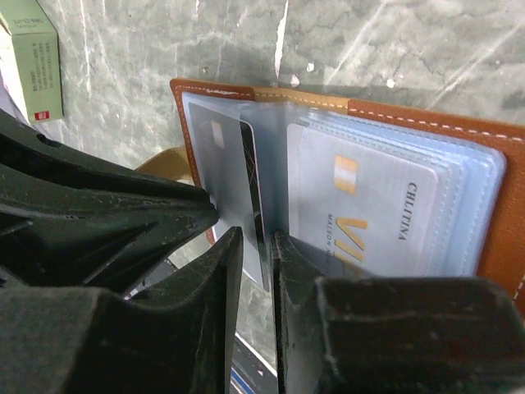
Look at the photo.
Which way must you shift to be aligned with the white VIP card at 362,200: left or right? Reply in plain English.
From the hand's current position, the white VIP card at 362,200 is to the right.

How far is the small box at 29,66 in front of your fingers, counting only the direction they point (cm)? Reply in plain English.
The along-axis distance from the fingertips to the small box at 29,66 works out to 17.1 cm.

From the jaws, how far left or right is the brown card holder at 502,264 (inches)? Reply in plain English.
The left/right gap between the gripper fingers and the brown card holder at 502,264 measures 2.5 in to the right.

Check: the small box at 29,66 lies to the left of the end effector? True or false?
True

